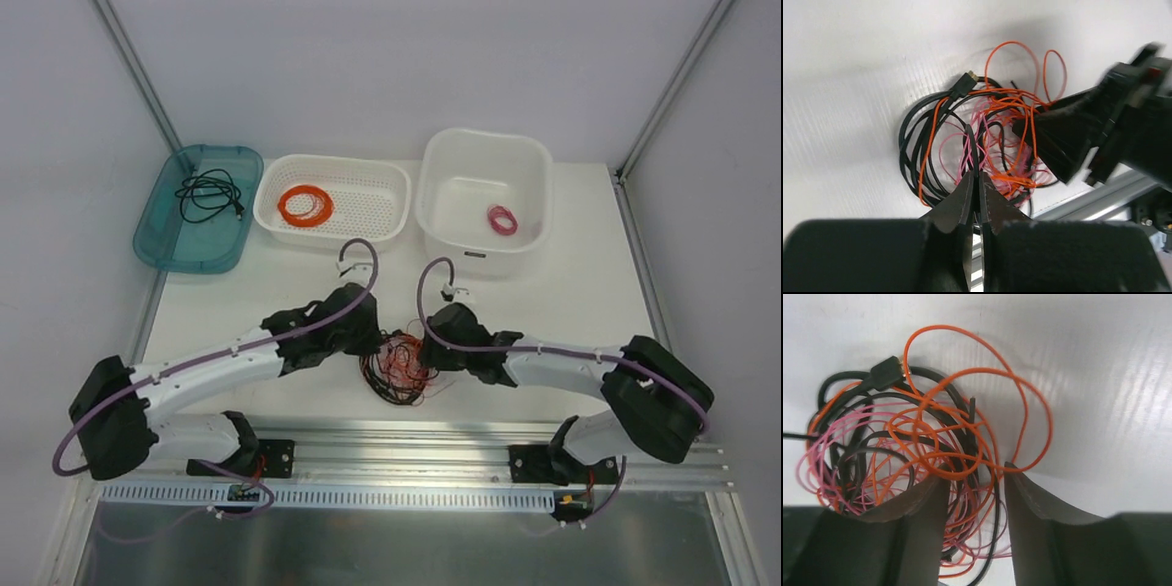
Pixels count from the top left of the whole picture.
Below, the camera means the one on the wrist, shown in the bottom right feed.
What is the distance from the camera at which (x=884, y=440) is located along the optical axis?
0.550ft

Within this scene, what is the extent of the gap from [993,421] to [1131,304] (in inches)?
3.51

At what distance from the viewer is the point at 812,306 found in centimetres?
17.9

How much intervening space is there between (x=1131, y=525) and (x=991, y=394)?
0.118m

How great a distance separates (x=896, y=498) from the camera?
0.299ft

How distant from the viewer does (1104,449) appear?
0.129 metres

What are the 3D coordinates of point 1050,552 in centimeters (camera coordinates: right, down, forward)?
(2.0, 3.0, 6.5)

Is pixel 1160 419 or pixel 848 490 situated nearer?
pixel 1160 419

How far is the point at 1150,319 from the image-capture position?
0.108 m

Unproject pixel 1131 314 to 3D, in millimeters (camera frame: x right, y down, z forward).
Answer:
(72, -60, 110)

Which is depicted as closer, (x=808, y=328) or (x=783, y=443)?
(x=808, y=328)

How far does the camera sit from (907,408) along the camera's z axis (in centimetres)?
16.1

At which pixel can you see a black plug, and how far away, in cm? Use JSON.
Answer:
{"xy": [886, 370], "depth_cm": 14.0}

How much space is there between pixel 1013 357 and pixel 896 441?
0.308 feet

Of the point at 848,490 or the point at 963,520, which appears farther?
the point at 848,490

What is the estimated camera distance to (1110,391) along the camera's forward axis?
4.77 inches

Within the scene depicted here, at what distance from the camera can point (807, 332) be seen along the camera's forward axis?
0.188m

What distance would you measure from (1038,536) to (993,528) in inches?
3.75
